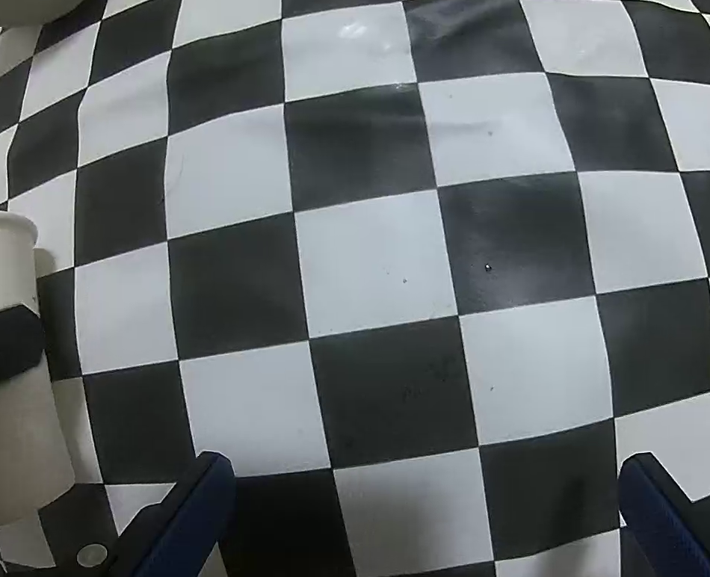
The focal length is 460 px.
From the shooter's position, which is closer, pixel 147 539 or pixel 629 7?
pixel 147 539

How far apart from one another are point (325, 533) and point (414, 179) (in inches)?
4.24

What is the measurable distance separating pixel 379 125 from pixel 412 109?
0.038 ft

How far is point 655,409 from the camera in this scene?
11.6 cm

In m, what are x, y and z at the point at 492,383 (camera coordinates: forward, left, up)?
(0.123, -0.038, -0.027)

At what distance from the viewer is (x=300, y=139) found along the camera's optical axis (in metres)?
0.137

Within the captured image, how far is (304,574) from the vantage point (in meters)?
0.122

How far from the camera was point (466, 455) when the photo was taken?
0.121m

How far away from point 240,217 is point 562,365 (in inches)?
4.11

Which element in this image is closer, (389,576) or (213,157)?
(389,576)

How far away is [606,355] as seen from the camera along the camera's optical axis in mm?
119

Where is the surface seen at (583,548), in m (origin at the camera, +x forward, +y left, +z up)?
(0.113, -0.068, -0.080)

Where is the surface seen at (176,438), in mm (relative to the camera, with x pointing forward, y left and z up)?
(131, 57, -45)

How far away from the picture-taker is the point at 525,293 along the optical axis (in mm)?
124

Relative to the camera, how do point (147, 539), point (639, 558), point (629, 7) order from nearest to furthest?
point (147, 539)
point (639, 558)
point (629, 7)

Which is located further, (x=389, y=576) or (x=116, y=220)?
(x=116, y=220)

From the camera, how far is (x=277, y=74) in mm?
141

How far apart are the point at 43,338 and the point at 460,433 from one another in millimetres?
140

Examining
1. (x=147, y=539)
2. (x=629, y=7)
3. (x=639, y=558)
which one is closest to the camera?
(x=147, y=539)

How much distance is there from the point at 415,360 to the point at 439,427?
20mm

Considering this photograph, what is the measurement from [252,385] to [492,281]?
0.075m

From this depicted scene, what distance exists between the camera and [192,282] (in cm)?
13.6

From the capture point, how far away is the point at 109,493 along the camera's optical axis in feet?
0.433
